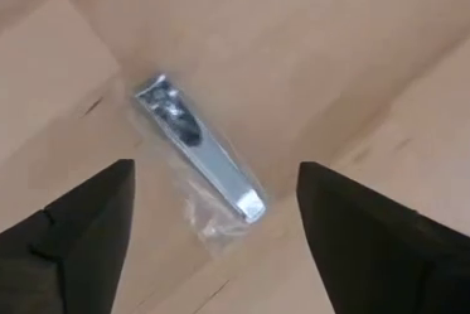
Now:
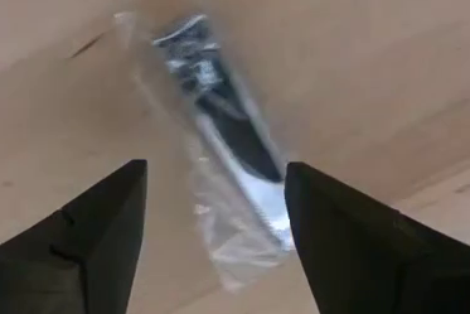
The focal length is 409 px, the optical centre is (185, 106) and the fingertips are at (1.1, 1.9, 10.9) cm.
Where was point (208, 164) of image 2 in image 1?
[184, 168]
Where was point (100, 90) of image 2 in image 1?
[107, 132]
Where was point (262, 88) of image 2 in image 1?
[210, 112]
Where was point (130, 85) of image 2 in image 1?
[127, 125]
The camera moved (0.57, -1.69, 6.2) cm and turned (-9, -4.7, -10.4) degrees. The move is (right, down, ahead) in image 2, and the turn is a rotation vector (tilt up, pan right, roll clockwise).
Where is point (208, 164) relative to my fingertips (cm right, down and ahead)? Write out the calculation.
Match in image 1: (184, 168)
Lens distortion: small
Corrected for the turn = (184, 168) rotated by (9, 4.7, 10.4) degrees = (212, 106)
Parallax in y = 106 - 164 = -58 px
Pixels from centre = 106 - 106 = 0 px
Depth = (focal length × move down - pixels from centre × move ahead) / parallax = (409 × (-1.69) - 0 × 6.2) / (-58) = (-691.21 - 0) / (-58) = -691.21 / (-58) = 11.9 cm
Right of the camera = (x - centre x) × depth / focal length = (208 - 185) × 11.9 / 409 = 0.7 cm
Down from the camera = (y - centre y) × depth / focal length = (164 - 106) × 11.9 / 409 = 1.7 cm
From the fingertips = (right, down, depth) - fingertips = (0.7, 1.7, 11.9) - (1.1, 1.9, 10.9) = (-0.4, -0.2, 1.0) cm
Is that point where the fingertips would close? maybe
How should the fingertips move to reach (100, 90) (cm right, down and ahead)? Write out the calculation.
Match in image 1: (107, 132)
Lens distortion: small
Corrected for the turn = (107, 132) rotated by (9, 4.7, 10.4) degrees = (143, 57)
Parallax in x = 143 - 100 = 43 px
Pixels from centre = 143 - 185 = -42 px
Depth = (focal length × move right - pixels from centre × move ahead) / parallax = (409 × 0.57 - (-42) × 6.2) / 43 = (233.13 - (-260.4)) / 43 = 493.53 / 43 = 11.5 cm
Right of the camera = (x - centre x) × depth / focal length = (100 - 185) × 11.5 / 409 = -2.4 cm
Down from the camera = (y - centre y) × depth / focal length = (90 - 106) × 11.5 / 409 = -0.4 cm
From the fingertips = (right, down, depth) - fingertips = (-2.4, -0.4, 11.5) - (1.1, 1.9, 10.9) = (-3.5, -2.3, 0.6) cm
Is that point where the fingertips would close? no
